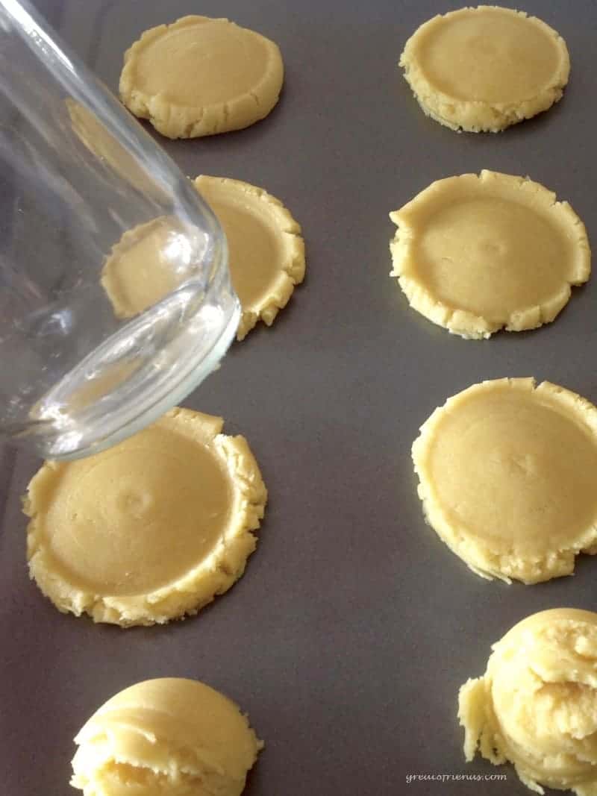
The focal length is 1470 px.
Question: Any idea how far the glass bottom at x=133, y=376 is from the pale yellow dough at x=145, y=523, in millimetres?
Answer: 66mm

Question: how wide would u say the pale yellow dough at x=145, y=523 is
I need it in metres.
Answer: 0.074m

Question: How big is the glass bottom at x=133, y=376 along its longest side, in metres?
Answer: 0.064m

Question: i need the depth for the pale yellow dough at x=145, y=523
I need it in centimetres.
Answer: 42.8cm

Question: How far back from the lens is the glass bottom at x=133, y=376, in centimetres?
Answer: 37.7cm

